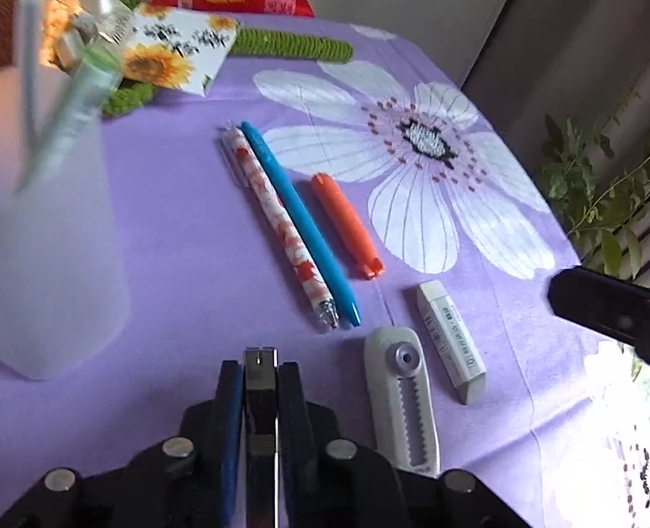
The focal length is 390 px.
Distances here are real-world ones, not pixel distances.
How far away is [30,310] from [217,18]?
0.272 meters

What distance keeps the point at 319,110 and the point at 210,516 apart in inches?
10.33

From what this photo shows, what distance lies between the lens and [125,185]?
182 millimetres

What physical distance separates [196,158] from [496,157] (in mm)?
257

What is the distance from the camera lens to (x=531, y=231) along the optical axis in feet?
0.889

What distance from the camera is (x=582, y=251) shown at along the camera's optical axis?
0.535 meters

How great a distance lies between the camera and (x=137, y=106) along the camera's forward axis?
20.7 centimetres

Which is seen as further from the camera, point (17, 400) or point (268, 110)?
point (268, 110)

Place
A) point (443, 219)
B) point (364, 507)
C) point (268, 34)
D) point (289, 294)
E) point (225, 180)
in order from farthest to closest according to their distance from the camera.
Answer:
point (268, 34) > point (443, 219) > point (225, 180) > point (289, 294) > point (364, 507)

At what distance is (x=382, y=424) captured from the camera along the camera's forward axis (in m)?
0.145

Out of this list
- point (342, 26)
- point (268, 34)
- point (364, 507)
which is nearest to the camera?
point (364, 507)

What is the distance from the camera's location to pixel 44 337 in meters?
0.099

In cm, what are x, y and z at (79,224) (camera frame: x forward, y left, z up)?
(8.5, 6.3, 1.1)

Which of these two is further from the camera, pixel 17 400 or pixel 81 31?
pixel 81 31

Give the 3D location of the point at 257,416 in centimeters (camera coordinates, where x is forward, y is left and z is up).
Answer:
(11.1, 2.0, -4.7)

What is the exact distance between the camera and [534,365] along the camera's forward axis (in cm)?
20.0

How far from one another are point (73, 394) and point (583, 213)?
62.2cm

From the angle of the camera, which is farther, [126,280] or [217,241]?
[217,241]

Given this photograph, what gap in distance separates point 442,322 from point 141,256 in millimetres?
148

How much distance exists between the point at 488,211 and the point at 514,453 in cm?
16.8

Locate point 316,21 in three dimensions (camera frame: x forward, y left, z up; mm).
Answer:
(369, 0, 271)

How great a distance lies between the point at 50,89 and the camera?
0.273 ft

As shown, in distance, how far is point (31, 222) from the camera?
0.219ft
